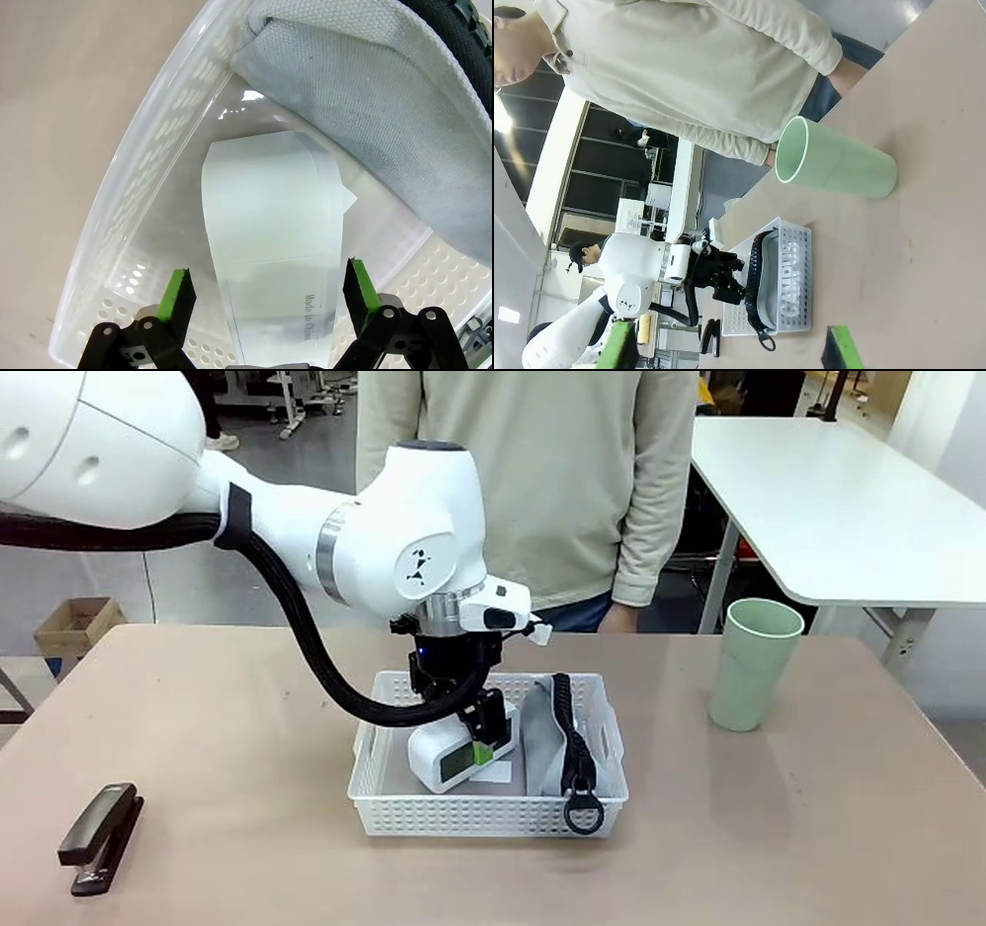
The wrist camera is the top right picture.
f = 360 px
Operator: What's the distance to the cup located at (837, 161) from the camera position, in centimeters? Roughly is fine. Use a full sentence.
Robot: Looking through the camera, the cup located at (837, 161) is about 42 centimeters away.
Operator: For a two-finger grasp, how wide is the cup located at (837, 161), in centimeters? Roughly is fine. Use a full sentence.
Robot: The width of the cup located at (837, 161) is 8 centimeters.
